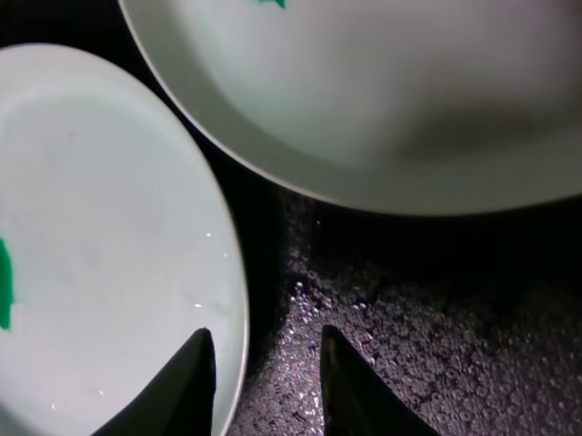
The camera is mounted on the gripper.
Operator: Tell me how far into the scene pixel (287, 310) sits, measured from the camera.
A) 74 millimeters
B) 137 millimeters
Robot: B
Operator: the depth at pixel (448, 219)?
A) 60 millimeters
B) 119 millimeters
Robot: B
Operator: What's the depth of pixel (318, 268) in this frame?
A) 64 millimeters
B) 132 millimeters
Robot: B
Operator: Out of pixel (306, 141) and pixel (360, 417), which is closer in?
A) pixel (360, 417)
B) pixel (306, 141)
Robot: A
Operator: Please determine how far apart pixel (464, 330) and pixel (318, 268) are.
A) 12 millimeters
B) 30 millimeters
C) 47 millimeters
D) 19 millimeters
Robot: C
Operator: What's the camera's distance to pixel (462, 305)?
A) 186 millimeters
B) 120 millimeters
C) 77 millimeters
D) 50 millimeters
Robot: B
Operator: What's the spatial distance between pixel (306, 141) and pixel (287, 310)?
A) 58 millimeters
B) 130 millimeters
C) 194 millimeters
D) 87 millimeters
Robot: A
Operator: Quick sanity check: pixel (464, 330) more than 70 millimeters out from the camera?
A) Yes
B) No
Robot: A
